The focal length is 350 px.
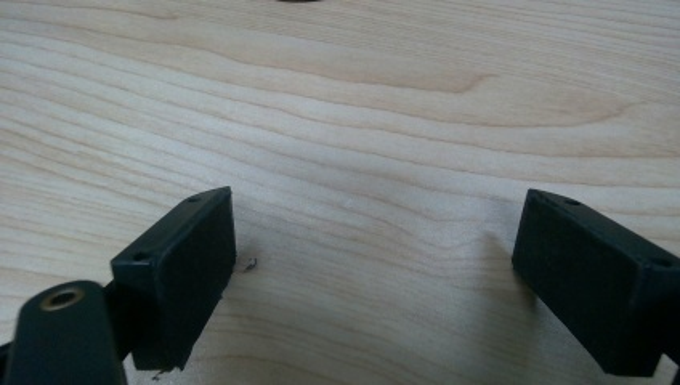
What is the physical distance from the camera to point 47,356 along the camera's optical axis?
4.6cm

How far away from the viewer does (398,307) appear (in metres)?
0.10

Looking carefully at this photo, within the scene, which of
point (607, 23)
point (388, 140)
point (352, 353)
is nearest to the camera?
point (352, 353)

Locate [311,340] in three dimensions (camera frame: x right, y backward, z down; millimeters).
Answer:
(-7, -92, 40)

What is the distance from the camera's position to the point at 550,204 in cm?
7.8

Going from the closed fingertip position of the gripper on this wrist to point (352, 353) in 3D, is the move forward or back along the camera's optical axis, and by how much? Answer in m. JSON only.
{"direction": "back", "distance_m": 0.021}

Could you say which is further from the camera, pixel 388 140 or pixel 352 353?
pixel 388 140

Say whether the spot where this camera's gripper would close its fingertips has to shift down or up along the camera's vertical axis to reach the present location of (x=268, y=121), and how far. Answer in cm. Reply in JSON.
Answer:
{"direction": "up", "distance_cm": 3.2}

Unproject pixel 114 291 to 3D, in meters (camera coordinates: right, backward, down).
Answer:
(-0.039, -0.059, 0.017)

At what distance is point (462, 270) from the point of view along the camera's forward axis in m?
0.10

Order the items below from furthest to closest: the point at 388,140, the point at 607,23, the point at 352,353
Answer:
1. the point at 607,23
2. the point at 388,140
3. the point at 352,353

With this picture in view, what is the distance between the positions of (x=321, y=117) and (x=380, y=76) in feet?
0.10

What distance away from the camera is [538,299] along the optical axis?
0.10m

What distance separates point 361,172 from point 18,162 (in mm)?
118

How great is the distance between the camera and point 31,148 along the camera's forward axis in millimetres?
122

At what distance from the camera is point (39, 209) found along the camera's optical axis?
0.365 ft

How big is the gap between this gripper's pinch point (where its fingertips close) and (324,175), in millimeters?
18

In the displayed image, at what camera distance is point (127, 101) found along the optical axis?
5.18 inches

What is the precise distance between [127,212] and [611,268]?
126 millimetres

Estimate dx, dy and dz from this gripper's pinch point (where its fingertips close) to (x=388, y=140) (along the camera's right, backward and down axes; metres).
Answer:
(0.008, -0.009, -0.025)

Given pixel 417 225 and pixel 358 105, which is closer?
pixel 417 225

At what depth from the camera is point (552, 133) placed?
12.3 cm

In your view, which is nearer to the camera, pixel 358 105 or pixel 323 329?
pixel 323 329

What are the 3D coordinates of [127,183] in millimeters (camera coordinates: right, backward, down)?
(-70, -115, -3)

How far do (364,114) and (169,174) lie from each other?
0.07 metres

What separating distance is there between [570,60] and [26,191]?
0.20 m

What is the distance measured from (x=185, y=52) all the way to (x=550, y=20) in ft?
0.51
